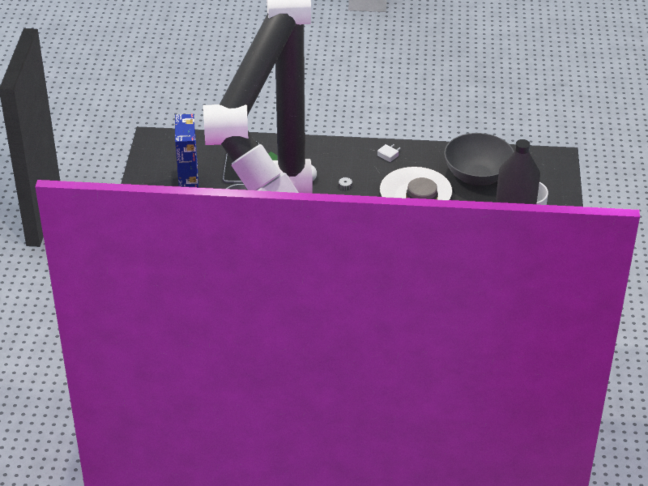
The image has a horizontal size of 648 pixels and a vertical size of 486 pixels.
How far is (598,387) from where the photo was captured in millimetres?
2952

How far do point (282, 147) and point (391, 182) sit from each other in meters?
0.415

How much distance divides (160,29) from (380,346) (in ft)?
9.856

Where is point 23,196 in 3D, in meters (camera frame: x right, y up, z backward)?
(-0.929, 0.144, -4.569)

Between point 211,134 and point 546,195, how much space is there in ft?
2.766

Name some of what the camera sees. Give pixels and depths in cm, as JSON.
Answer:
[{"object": "plug", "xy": [388, 152], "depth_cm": 353.3}]

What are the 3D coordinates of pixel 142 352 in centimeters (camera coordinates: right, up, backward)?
(-36.6, -22.2, -298.2)

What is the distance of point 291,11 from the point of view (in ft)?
9.537

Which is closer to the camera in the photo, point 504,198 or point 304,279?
point 304,279

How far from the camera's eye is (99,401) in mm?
3090

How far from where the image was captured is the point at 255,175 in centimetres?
287.1

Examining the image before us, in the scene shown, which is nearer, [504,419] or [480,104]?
[504,419]

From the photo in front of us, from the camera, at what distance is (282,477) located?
3211 mm

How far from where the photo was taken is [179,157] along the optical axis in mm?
3323

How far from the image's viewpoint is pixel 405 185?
346.1 cm

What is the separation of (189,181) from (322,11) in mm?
2510

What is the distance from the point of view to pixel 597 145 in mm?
5117

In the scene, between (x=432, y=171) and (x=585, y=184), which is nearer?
(x=432, y=171)
